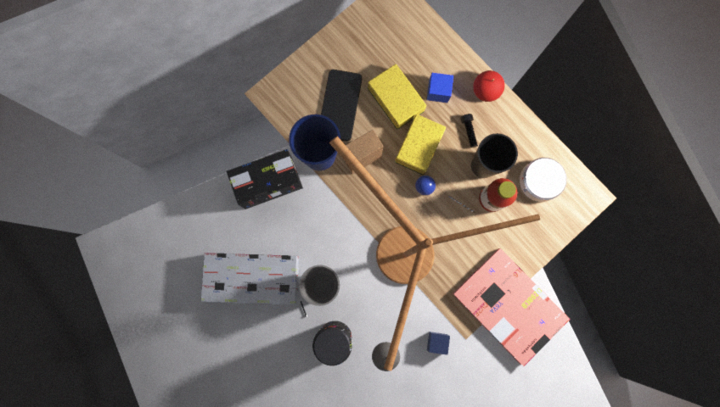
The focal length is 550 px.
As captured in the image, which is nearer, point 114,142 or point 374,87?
point 374,87

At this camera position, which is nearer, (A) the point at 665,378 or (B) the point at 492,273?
(B) the point at 492,273

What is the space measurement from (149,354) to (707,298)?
1.11m

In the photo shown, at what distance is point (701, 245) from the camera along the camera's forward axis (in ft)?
3.47

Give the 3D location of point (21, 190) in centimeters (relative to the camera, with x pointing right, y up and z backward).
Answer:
(-109.9, 4.3, -179.8)

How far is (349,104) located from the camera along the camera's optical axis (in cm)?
112.2

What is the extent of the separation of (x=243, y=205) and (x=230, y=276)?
137 mm

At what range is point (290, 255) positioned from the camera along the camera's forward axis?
3.442 feet

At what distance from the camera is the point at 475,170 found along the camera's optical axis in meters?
1.08

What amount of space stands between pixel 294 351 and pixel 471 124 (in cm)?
56.8

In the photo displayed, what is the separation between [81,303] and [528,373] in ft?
2.76

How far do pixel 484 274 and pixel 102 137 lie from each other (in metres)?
1.06

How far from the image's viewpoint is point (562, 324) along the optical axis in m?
1.05

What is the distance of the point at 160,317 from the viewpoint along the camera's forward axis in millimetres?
1070

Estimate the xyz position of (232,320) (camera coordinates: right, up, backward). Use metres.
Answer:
(-0.247, -0.227, -1.070)

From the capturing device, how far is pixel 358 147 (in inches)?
40.07

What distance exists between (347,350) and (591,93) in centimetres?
76.3

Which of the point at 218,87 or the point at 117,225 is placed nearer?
the point at 117,225

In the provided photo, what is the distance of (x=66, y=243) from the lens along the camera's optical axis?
104.5 cm

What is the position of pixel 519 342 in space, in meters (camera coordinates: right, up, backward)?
(0.301, -0.264, -1.046)

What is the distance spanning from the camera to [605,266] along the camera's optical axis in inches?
58.79
